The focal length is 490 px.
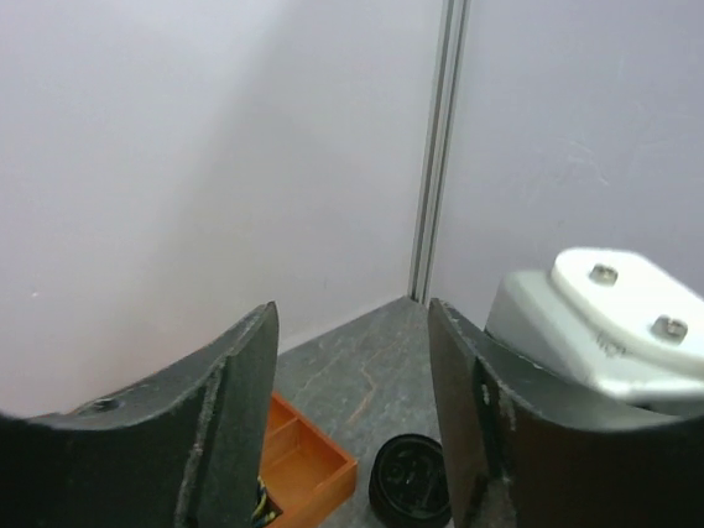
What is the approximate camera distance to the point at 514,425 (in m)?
0.075

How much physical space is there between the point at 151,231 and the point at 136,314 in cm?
10.1

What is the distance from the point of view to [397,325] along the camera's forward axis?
0.808 meters

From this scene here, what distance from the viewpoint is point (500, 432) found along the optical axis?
0.082m

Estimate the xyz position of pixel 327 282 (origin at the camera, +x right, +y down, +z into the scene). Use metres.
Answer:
(-0.038, 0.028, 0.756)

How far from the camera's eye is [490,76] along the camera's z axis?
0.698 metres

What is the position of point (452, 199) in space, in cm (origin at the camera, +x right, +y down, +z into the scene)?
(16.8, -10.9, 81.2)

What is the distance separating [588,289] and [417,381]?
61.9 centimetres

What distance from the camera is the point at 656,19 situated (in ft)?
1.746

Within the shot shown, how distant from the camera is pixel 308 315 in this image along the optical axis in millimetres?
755

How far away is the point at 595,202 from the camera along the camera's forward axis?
25.15 inches

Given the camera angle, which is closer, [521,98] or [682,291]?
[682,291]

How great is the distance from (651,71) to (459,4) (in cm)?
28.2

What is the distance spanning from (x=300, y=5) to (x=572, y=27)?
34.3 centimetres

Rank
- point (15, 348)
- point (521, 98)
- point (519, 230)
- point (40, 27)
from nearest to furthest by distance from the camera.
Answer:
1. point (40, 27)
2. point (15, 348)
3. point (521, 98)
4. point (519, 230)

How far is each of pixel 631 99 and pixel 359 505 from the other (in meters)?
0.564

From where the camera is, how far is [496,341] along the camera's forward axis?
0.362 ft

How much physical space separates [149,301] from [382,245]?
387mm

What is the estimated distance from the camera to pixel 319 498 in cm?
47.4

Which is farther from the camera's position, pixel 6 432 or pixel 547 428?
pixel 547 428

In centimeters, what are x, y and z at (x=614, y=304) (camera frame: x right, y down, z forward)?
(4.9, 0.8, 8.9)

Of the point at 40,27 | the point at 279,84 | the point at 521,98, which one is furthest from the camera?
the point at 521,98

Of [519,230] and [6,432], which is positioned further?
[519,230]
